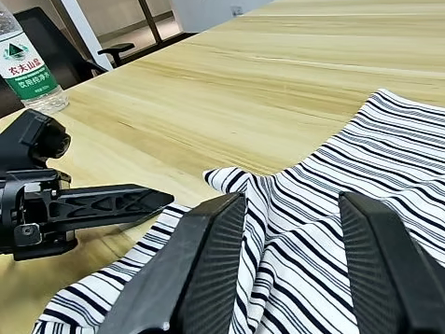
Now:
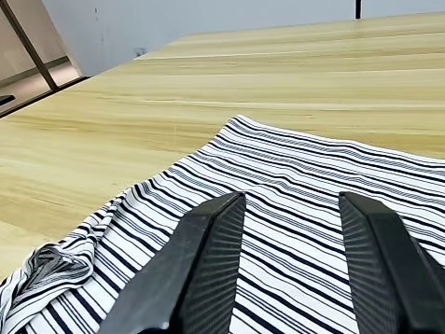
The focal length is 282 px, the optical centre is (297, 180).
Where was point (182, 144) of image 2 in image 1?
[293, 103]
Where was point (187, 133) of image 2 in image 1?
[298, 93]
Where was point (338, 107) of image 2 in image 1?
out of view
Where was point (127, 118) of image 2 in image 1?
[239, 73]
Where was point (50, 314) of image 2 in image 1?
hidden
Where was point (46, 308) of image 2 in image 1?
hidden
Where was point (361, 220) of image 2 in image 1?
on the gripper
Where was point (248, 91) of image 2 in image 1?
[358, 55]
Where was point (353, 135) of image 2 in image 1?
out of view
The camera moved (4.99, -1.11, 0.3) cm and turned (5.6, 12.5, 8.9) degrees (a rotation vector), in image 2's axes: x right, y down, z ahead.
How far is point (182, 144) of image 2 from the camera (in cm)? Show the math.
Match in image 1: (293, 103)
Lens distortion: small
Without the rotation = (293, 103) rotated by (-5.6, -12.5, -8.9) degrees = (221, 136)
Shift in x = 221 - 182 = 39 px
Pixels from centre = 221 - 297 = -76 px
Depth = (focal length * move right - pixels from centre * move ahead) / shift = (282 * 4.99 - (-76) * 0.3) / 39 = (1407.18 - (-22.8)) / 39 = 1429.98 / 39 = 36.7 cm
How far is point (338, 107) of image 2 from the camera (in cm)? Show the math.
Match in image 1: out of view, so can't triangulate
Depth: about 38.7 cm
